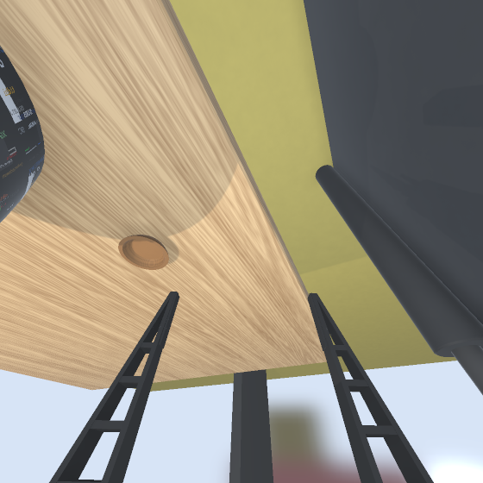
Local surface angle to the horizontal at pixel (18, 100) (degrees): 73 degrees
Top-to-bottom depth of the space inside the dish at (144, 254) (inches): 0.3 in
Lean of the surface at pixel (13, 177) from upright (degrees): 14 degrees
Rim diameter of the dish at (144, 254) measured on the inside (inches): 1.7 in
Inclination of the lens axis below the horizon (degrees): 48 degrees
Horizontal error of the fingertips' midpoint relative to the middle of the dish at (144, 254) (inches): 4.7 in
